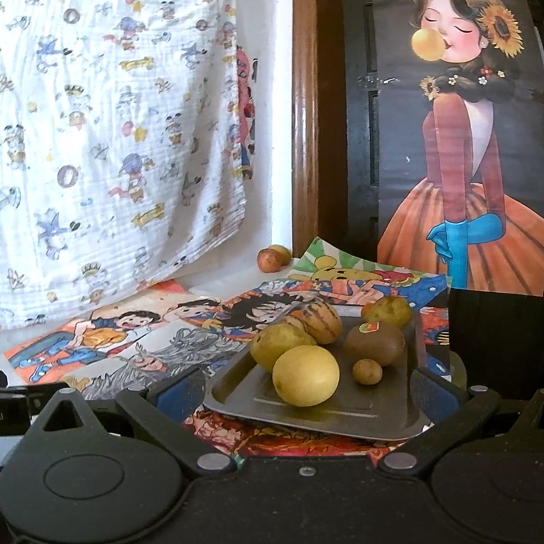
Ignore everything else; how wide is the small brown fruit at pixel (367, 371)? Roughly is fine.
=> Around 0.03 m.
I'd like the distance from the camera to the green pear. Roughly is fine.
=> Around 0.30 m.
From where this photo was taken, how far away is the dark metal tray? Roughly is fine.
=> Around 0.27 m.
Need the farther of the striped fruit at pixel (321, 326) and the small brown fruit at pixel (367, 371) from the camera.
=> The striped fruit.
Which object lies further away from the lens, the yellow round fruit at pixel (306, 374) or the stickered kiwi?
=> The stickered kiwi.
